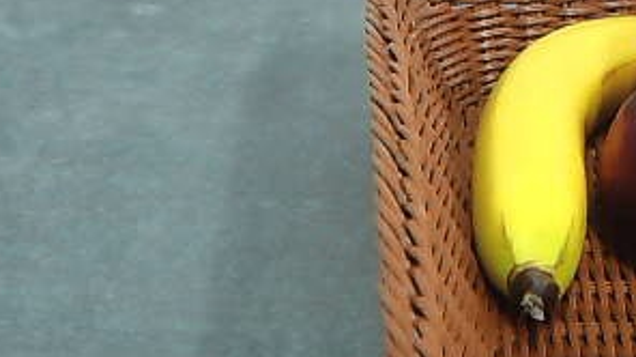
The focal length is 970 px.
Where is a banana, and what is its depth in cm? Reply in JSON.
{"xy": [568, 82], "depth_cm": 34.8}
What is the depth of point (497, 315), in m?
0.292
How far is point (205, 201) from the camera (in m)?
0.371
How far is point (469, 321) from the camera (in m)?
0.268
